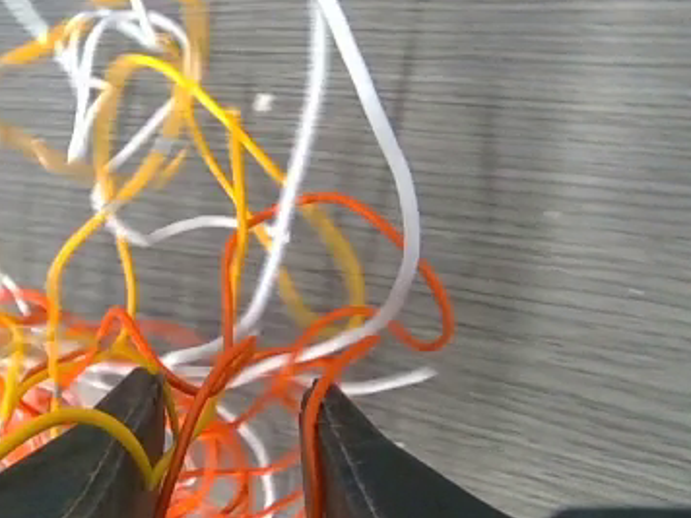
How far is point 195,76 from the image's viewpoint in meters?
0.21

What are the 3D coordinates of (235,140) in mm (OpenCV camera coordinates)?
(-30, -32, 207)

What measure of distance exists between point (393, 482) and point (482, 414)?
3.92 inches

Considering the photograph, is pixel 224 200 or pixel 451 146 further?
pixel 224 200

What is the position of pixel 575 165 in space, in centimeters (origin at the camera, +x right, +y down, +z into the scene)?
(5.0, -2.0, 17.8)

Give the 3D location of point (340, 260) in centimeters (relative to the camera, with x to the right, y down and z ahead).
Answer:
(-0.2, 0.1, 19.9)

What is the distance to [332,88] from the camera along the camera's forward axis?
0.20 metres

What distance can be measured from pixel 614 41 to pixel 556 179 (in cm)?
3.1

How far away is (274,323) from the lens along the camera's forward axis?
0.21m

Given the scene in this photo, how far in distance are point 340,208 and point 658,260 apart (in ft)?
0.24

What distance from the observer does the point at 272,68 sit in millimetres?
203

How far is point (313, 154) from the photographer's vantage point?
20.0cm

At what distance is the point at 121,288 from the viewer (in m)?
0.23

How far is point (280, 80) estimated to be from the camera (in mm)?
202

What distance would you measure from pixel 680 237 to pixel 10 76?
0.645 feet

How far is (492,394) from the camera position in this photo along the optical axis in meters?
0.19

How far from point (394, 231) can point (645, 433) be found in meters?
0.07

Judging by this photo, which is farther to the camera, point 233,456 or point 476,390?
point 233,456

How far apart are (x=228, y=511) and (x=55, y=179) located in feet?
0.38

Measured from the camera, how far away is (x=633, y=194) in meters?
0.17
